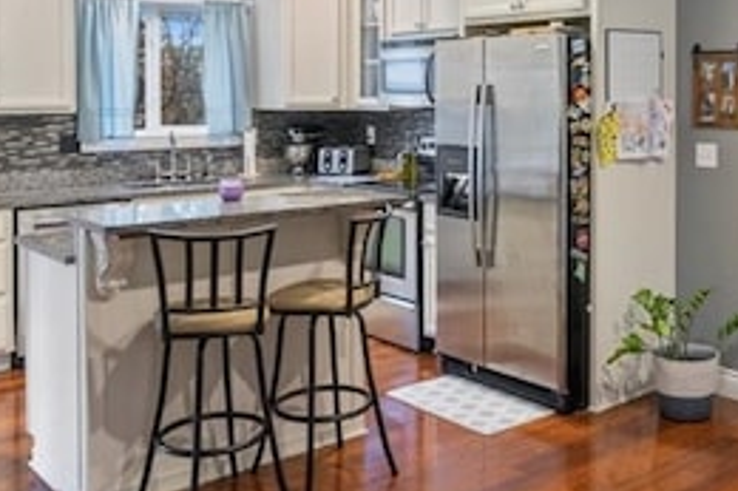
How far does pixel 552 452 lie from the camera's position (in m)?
3.85

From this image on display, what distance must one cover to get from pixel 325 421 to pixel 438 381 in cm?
134

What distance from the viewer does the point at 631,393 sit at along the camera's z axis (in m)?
4.43

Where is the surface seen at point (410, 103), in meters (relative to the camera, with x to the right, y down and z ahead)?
(0.25, -0.86, 5.72)

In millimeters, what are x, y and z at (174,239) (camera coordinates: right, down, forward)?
(-629, -31, 3326)

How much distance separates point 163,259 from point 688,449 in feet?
7.06

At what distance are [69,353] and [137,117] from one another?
2914 millimetres

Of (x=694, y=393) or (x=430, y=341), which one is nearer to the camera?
(x=694, y=393)

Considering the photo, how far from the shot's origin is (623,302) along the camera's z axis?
4325 millimetres

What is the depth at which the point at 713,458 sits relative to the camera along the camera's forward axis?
12.1 feet

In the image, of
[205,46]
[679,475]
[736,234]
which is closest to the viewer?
[679,475]

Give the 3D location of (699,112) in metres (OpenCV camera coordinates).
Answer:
(1.57, -0.62, 4.29)

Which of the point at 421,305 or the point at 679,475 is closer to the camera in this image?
the point at 679,475

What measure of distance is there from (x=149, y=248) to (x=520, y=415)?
1.79m

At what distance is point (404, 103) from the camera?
18.9 feet

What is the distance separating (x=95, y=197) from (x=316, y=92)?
1.50 meters

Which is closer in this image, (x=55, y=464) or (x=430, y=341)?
(x=55, y=464)

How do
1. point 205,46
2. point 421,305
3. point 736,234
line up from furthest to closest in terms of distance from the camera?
point 205,46 → point 421,305 → point 736,234

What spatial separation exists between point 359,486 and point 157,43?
364 cm

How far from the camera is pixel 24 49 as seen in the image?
552 cm

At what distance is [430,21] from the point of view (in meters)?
5.45

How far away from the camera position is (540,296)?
172 inches

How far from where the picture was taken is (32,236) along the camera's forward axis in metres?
3.89
